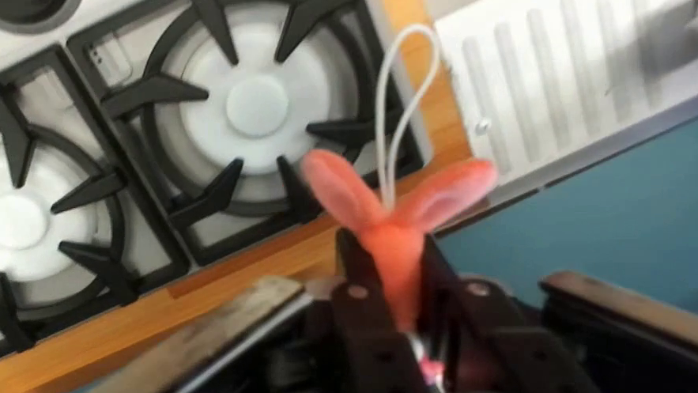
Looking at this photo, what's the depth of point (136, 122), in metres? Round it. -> It's about 0.28 m away.
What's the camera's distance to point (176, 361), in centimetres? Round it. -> Its depth is about 10 cm.
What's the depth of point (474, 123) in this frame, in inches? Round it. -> Point (474, 123) sits about 13 in away.
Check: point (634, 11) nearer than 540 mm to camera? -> Yes
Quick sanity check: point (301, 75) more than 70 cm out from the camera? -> No
